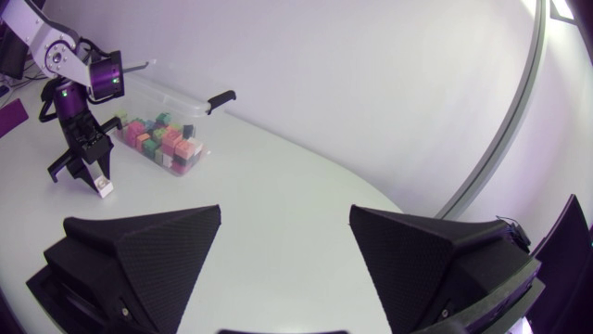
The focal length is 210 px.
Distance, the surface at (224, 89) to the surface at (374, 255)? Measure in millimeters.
469 mm.
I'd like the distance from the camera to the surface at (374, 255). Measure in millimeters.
76 mm.
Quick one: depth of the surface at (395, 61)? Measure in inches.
23.1 in.
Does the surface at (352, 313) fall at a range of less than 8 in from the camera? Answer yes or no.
No.
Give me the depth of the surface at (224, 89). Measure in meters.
0.460 m.
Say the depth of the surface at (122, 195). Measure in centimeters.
30.2 cm.
